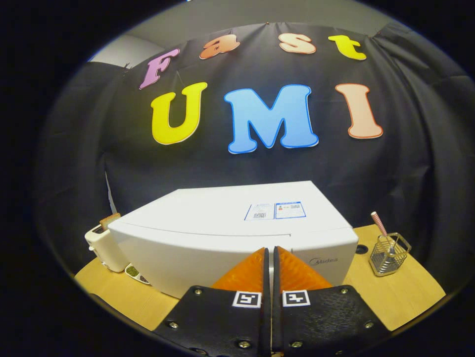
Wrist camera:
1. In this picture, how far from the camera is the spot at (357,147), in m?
~0.476 m
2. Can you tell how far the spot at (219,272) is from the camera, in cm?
~15.7 cm
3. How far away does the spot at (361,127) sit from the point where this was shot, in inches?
~18.0 in
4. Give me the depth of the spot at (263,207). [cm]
~24.5 cm
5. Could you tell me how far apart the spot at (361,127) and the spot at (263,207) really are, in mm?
~549 mm
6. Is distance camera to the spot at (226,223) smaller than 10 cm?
no
